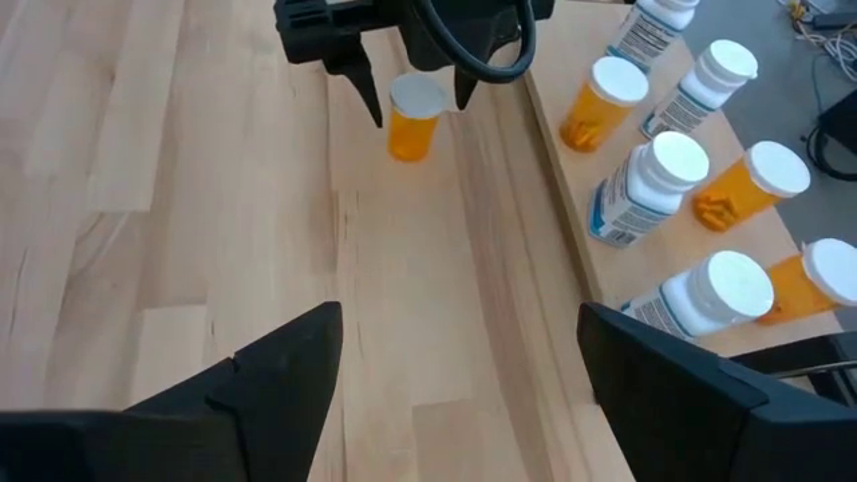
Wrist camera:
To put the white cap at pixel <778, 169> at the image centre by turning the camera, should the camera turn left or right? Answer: right
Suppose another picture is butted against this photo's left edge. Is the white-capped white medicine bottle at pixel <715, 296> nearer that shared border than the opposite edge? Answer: no
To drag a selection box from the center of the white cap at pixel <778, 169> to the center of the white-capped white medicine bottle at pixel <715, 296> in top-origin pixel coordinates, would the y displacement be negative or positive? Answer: positive
